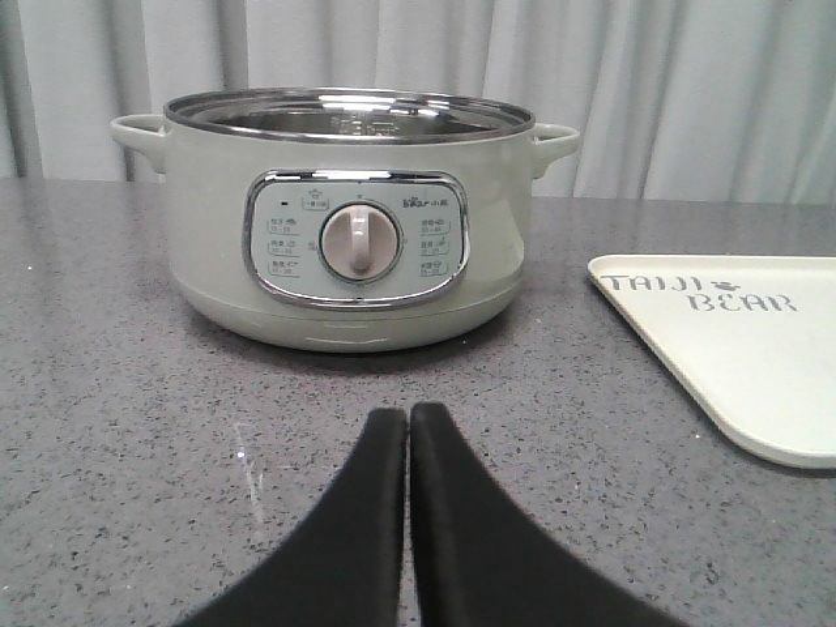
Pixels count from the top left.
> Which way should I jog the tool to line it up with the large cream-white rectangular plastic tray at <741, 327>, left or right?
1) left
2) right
2) right
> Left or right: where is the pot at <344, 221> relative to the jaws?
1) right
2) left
2) left
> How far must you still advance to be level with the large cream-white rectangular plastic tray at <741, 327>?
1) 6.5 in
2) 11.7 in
2) 11.7 in
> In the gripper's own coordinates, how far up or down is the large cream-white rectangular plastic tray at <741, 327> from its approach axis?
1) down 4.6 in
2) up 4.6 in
1) down 4.6 in
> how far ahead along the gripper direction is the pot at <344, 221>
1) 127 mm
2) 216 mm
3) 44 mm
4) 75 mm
2) 216 mm
